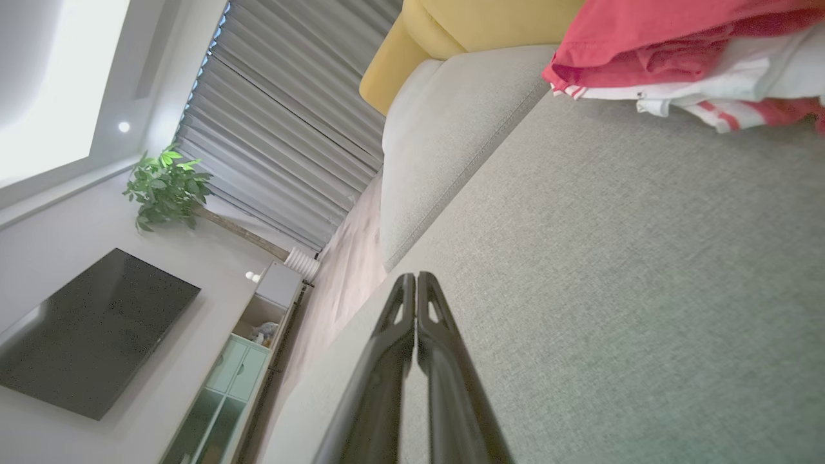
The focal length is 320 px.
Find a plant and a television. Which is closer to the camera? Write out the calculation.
Plant: at (164, 190), depth ≈ 281.4 cm
Television: at (90, 328), depth ≈ 196.6 cm
Depths: 196.6 < 281.4
Closer to the camera: television
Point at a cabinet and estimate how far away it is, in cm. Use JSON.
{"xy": [238, 381], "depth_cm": 210.2}
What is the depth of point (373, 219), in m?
2.609
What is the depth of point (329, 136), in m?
3.555
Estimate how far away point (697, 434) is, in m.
0.118
